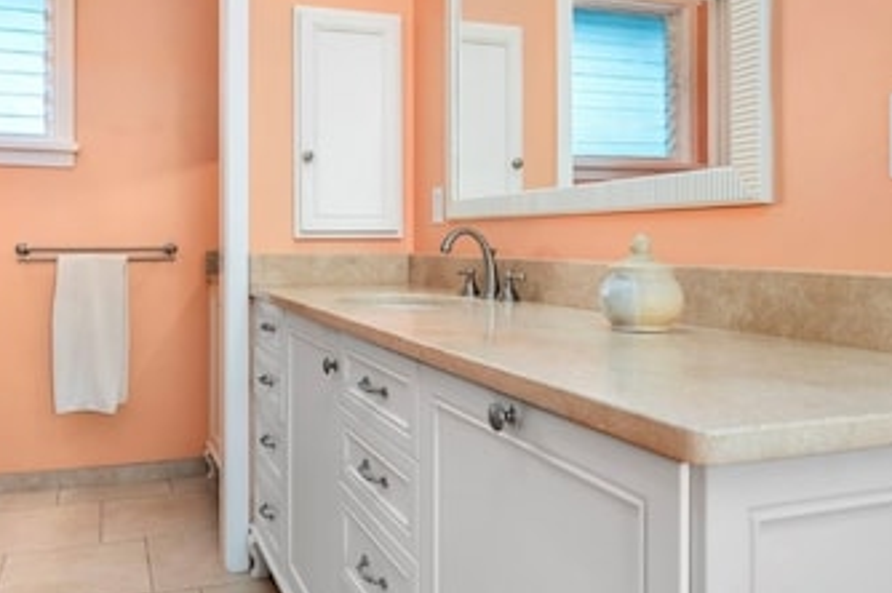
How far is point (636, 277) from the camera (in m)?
1.181
